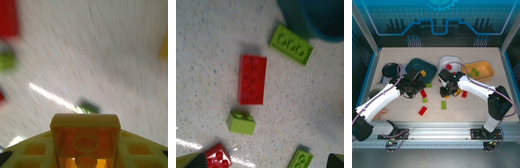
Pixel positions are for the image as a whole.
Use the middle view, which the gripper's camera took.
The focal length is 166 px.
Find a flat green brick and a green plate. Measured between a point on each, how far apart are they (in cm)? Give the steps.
Flat green brick: at (297, 166), depth ≈ 28.5 cm
Green plate: at (291, 44), depth ≈ 23.5 cm
Difference in the image plane ≈ 19.4 cm
Depth difference = 28.5 - 23.5 = 5.0 cm
Distance = sqrt(difference in the image plane^2 + depth difference^2) = sqrt(19.4^2 + 5.0^2) = 20.0 cm
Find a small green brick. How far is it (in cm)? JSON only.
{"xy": [241, 122], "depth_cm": 21.1}
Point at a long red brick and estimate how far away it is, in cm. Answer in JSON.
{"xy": [252, 79], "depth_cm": 21.4}
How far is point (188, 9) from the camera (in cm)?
19.2
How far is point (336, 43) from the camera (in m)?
0.27
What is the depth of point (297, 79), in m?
0.26
